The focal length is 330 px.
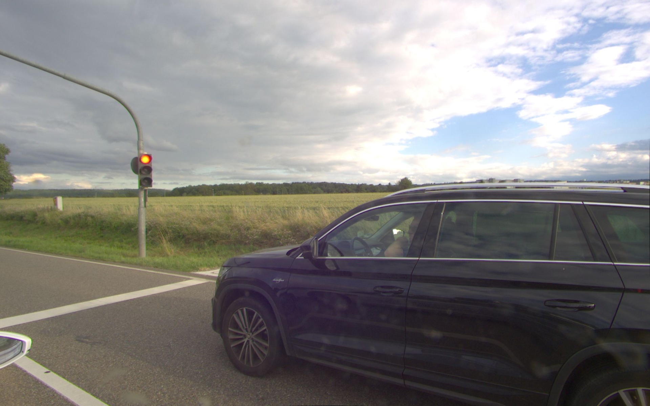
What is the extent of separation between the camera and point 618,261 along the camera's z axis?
1.76 m

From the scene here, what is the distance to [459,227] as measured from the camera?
2371 mm

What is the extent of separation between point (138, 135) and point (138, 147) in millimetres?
389

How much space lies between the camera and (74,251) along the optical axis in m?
12.5

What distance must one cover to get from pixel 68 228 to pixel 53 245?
8.03m

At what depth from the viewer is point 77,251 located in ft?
41.5

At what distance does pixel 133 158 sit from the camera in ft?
37.3

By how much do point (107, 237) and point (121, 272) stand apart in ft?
40.9

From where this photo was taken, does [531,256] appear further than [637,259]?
Yes

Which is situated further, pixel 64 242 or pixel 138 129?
pixel 64 242

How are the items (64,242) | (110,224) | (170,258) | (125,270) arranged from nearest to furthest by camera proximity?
(125,270)
(170,258)
(64,242)
(110,224)

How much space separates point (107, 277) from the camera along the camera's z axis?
7.60 m

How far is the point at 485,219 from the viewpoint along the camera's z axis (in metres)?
2.31

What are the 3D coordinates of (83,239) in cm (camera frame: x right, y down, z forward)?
(-1355, 163, 1864)

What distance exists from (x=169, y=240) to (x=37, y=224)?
17.4 metres

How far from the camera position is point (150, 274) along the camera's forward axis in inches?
317

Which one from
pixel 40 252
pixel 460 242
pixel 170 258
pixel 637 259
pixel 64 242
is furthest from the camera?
pixel 64 242

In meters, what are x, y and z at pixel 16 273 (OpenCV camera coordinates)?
(-7.68, 1.54, 8.24)

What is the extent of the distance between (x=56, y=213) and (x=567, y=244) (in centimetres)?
3154

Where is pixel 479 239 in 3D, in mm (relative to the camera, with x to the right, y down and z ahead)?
(1010, 191, 2177)

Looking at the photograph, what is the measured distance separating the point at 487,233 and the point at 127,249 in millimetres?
14979

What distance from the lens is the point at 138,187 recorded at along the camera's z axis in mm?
11329

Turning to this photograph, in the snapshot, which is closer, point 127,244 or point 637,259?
point 637,259
